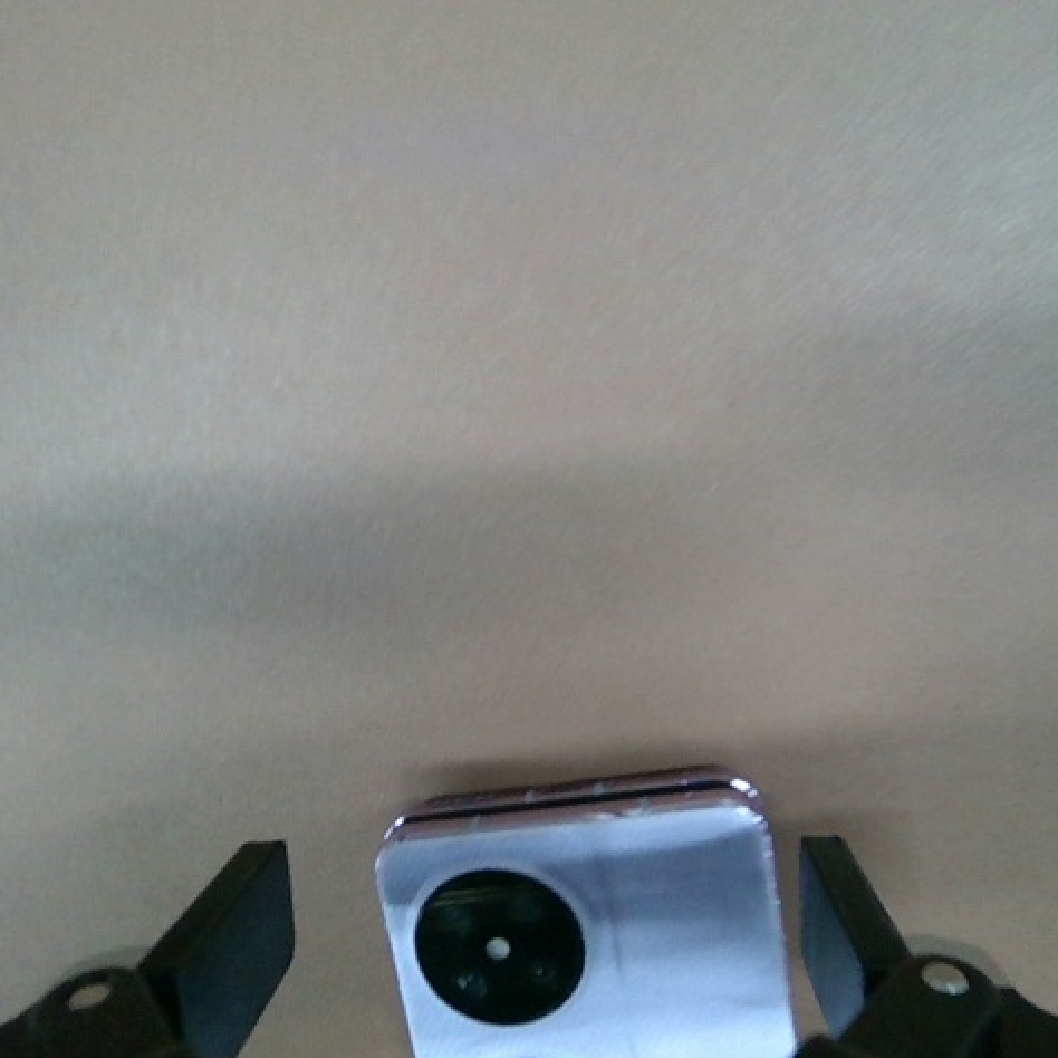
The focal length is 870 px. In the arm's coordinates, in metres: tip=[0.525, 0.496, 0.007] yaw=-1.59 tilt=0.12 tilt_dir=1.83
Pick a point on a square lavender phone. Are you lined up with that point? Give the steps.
Square lavender phone: pixel (597, 929)
Where the gripper would land: (546, 853)
Offset right in the image ≈ 0.010 m
Offset up in the image ≈ -0.009 m
Image right, in the arm's axes = (cos(yaw), sin(yaw)) = (cos(-1.59), sin(-1.59)) = (-0.019, -1.000)
Image up, in the arm's axes = (-sin(yaw), cos(yaw)) = (1.000, -0.019)
Move = offset right * image right + offset up * image up = 0.010 * (-0.019, -1.000) + (-0.009) * (1.000, -0.019) = (-0.009, -0.010) m
New position = tip + move = (0.525, 0.496) + (-0.009, -0.010) = (0.516, 0.486) m
Length of the move = sqrt((-0.009)^2 + (-0.010)^2) = 0.013 m
Lined up (within 0.02 m)? 0.013 < 0.02, so yes
